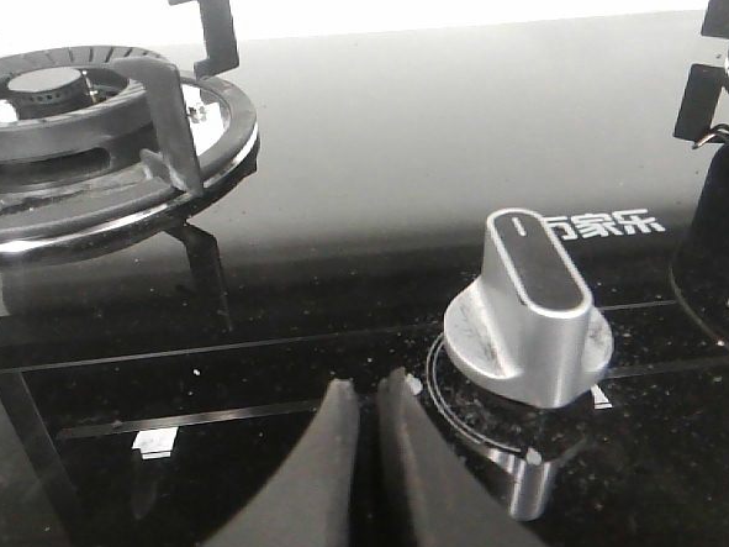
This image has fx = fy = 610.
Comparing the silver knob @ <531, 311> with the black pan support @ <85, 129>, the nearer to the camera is the silver knob.
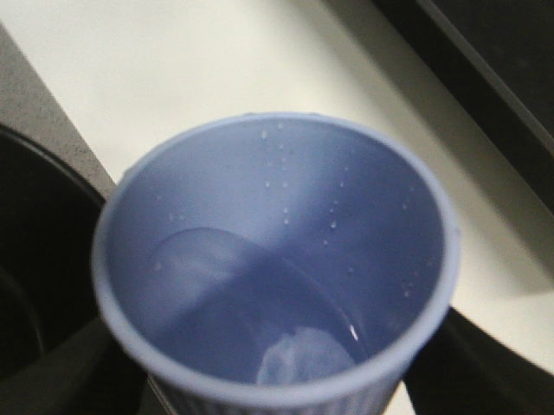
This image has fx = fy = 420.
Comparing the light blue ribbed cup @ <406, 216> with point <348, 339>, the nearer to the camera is the light blue ribbed cup @ <406, 216>.
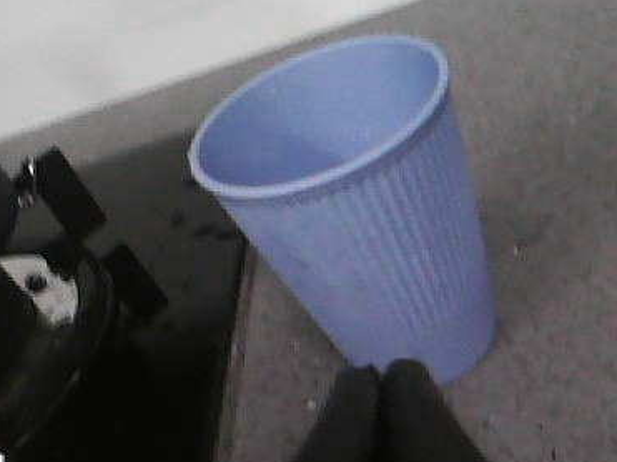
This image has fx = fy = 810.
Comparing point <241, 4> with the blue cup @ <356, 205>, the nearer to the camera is the blue cup @ <356, 205>.
